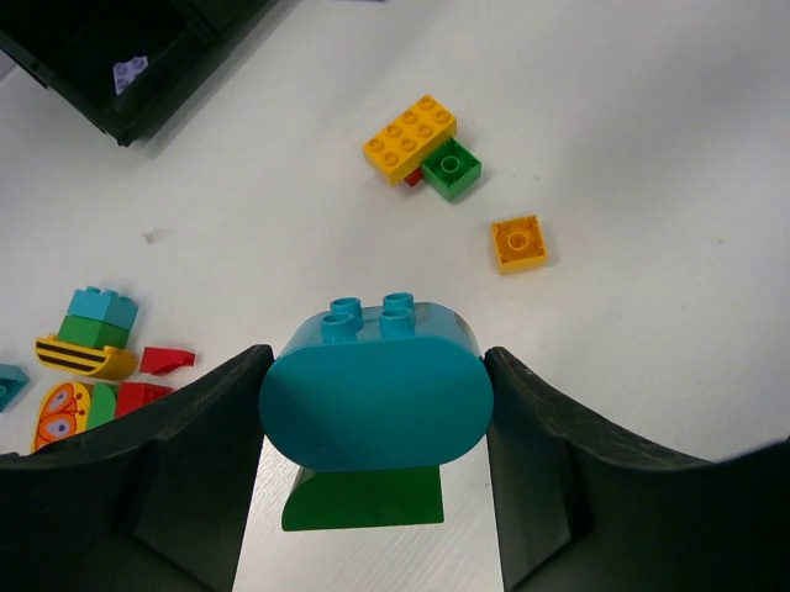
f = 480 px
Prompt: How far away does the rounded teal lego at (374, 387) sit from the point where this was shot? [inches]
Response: 4.8

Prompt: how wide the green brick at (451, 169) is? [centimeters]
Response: 3.7

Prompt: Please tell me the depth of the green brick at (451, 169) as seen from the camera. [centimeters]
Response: 35.7

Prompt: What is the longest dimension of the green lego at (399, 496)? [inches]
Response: 1.7

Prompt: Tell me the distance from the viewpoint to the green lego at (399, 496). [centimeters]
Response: 13.2

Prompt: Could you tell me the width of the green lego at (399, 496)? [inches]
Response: 0.6

